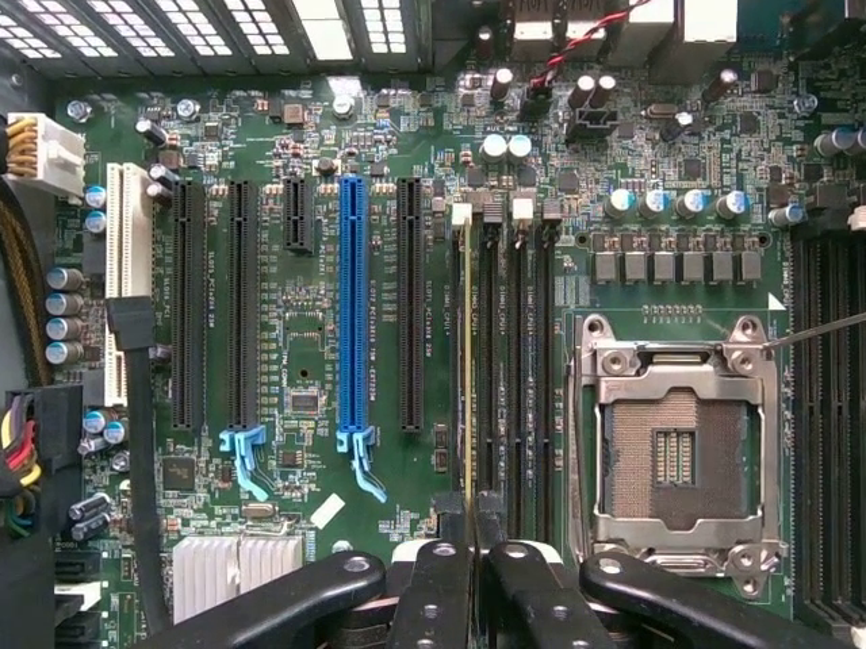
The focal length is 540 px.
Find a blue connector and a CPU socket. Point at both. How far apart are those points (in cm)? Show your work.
Blue connector: pixel (356, 436), depth ≈ 18.4 cm
CPU socket: pixel (684, 411), depth ≈ 19.2 cm
Offset across the image ≈ 11.7 cm
Depth offset = 19.2 - 18.4 = 0.8 cm
Distance = √(offset across the image² + depth offset²) = √(11.7² + 0.8²) = 11.7 cm
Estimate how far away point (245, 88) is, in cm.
20.0
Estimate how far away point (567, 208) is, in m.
0.197
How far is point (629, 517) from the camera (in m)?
0.191
